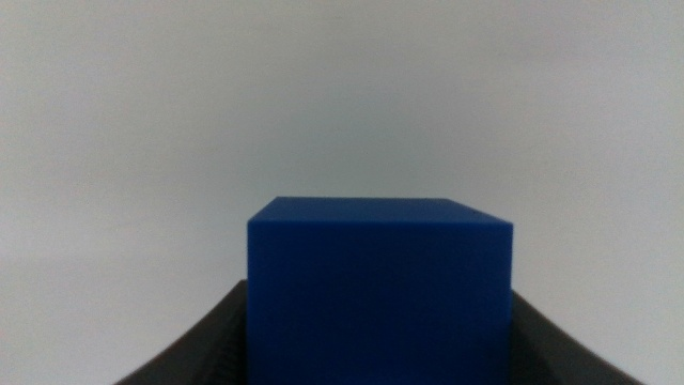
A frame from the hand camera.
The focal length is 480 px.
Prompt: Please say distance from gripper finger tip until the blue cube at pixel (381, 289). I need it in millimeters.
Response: 10 millimeters.

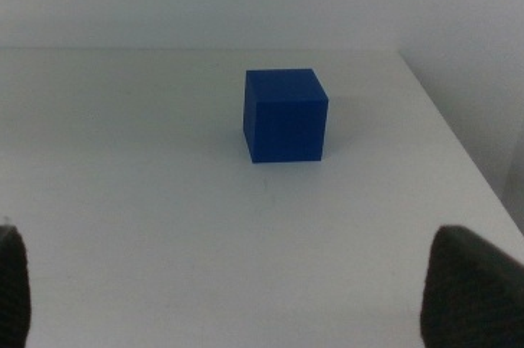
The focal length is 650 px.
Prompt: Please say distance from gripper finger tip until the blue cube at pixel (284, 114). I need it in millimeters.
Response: 338 millimeters.

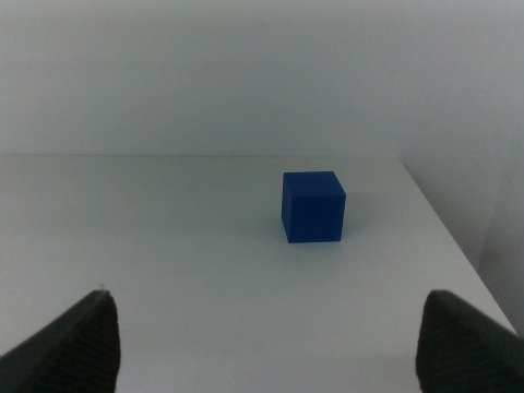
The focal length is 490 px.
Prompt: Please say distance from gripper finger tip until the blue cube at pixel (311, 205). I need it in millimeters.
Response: 338 millimeters.

